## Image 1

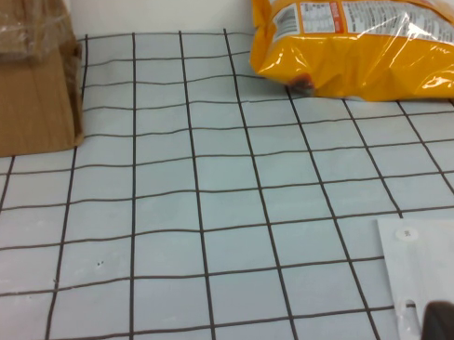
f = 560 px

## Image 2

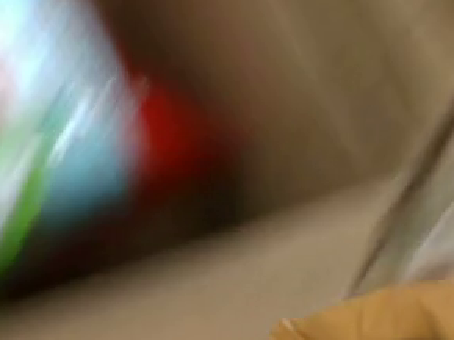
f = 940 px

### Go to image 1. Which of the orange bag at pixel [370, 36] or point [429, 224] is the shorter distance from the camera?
point [429, 224]

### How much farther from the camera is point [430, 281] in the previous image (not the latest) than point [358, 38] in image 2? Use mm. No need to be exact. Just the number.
87

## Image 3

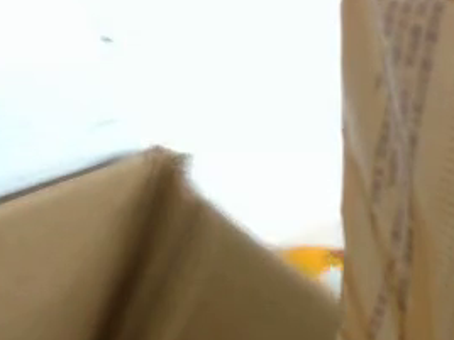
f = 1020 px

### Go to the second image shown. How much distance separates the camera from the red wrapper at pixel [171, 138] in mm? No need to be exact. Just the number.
330

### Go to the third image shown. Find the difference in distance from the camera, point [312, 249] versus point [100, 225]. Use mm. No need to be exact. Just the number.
227

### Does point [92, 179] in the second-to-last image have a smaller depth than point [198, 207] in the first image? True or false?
True

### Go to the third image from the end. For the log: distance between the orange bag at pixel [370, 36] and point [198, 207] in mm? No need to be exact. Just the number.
224

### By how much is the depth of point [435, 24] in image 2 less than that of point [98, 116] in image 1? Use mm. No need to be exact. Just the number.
256

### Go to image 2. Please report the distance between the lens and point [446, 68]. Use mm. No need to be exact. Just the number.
261

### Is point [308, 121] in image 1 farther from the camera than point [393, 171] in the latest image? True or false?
True

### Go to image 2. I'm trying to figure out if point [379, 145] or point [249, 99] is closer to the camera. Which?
point [379, 145]

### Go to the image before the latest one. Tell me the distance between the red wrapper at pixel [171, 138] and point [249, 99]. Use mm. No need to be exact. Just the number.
39

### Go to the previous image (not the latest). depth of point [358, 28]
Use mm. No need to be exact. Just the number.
290

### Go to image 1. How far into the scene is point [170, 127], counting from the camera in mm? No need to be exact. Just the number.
510

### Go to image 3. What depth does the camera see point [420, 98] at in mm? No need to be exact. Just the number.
107

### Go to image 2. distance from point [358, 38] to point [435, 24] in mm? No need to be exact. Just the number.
31

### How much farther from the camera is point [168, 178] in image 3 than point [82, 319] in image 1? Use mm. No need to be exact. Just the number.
146

